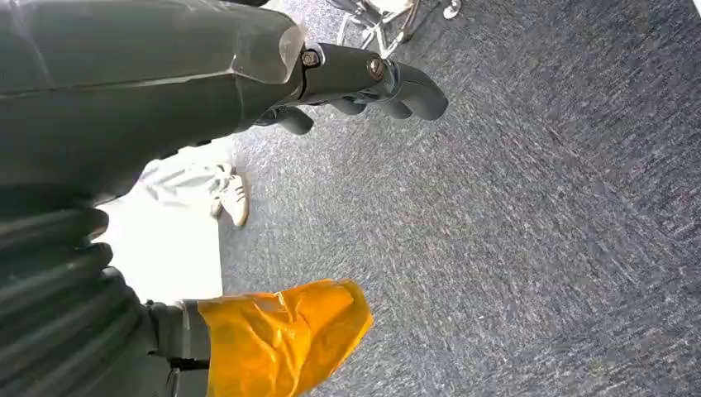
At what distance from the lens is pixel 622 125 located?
1.781 ft

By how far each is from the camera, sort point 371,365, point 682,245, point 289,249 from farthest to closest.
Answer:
point 289,249, point 371,365, point 682,245

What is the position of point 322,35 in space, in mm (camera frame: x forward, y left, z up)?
(1332, 127, 624)

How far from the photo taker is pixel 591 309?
0.520 meters

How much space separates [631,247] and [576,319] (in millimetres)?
131

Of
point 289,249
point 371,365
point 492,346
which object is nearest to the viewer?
point 492,346

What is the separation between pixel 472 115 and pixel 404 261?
35.2cm

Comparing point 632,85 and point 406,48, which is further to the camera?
point 406,48

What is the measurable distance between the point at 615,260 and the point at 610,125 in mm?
214

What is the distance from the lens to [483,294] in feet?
2.130

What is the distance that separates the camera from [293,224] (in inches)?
46.61

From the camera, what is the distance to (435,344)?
69.8 cm

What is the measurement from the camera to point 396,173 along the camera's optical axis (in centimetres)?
88.3

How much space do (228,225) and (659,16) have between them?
1.508 metres

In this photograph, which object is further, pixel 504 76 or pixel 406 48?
pixel 406 48

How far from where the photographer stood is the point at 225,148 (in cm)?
183.0

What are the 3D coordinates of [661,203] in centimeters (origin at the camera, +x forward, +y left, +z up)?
(48.7, -42.5, -0.4)

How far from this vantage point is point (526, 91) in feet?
2.215

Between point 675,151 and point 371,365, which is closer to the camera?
point 675,151

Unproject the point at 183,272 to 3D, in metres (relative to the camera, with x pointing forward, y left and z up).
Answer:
(1.422, 0.700, -0.292)

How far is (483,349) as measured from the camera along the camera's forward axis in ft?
2.050

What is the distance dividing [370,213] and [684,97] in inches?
24.69

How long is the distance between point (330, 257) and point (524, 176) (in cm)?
56.3
